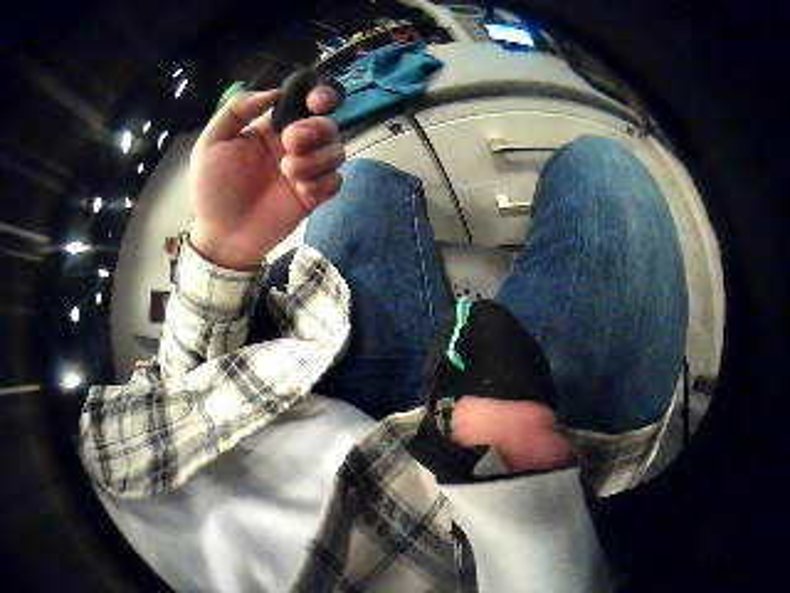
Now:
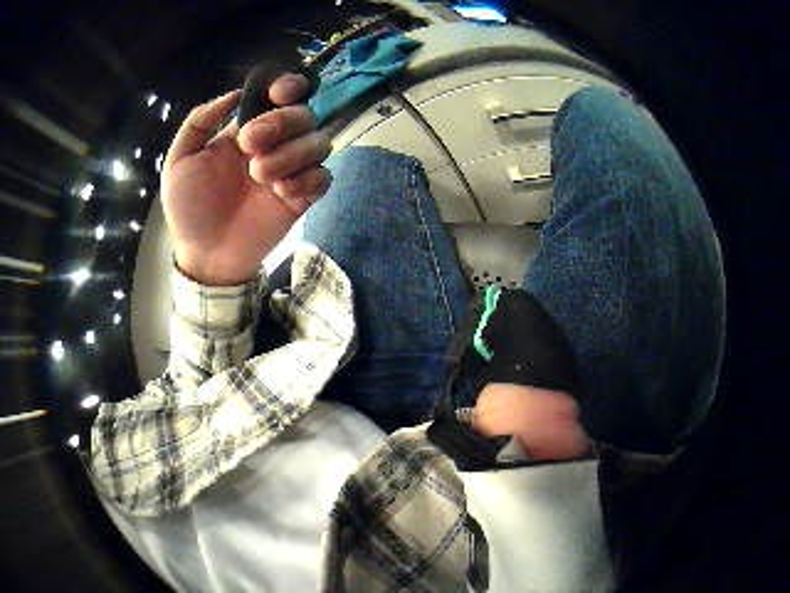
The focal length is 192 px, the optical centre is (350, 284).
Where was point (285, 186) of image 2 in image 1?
moved
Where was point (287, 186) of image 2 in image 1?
moved
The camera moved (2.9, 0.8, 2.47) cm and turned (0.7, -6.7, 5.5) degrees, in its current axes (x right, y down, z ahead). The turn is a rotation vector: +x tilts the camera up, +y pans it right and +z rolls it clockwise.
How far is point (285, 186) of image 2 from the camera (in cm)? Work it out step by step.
In image 1: it moved, so can't triangulate
Depth ≈ 9.1 cm
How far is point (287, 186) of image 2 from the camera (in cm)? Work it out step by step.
In image 1: it moved, so can't triangulate
Depth ≈ 9.1 cm
